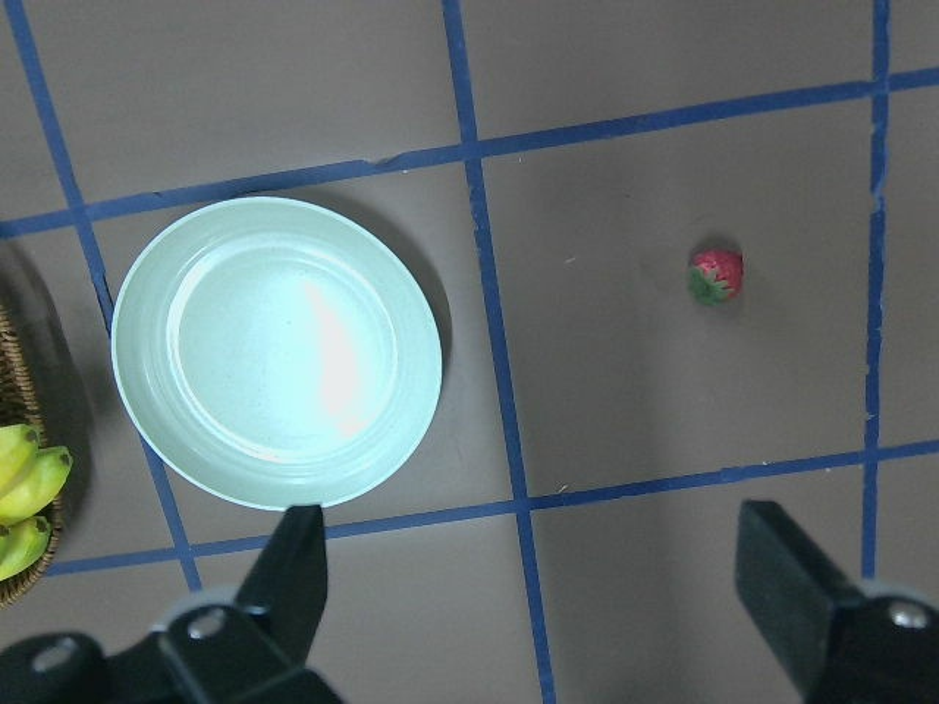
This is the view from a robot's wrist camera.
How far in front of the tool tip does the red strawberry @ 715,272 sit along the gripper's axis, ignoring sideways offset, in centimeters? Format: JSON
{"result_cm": 25.4}
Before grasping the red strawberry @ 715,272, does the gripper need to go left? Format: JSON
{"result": false}
